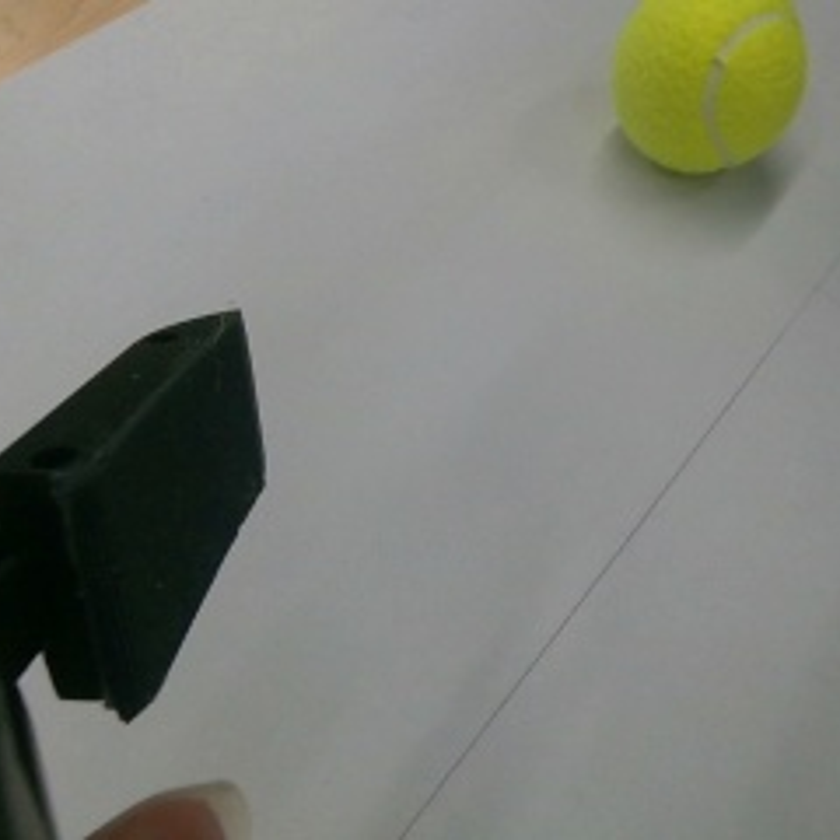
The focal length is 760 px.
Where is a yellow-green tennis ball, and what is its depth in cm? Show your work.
Pixel: (712, 54)
Edge pixels: (614, 87), (803, 87)
Apparent span = 803 − 614 = 189 px
Physical span ≈ 6.2 cm
Distance from the camera = focal length × physical span / apparent span = 760 × 6.2 / 189 = 24.9 cm
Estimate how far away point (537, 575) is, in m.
0.205
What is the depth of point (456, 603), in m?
0.200
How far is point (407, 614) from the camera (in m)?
0.198
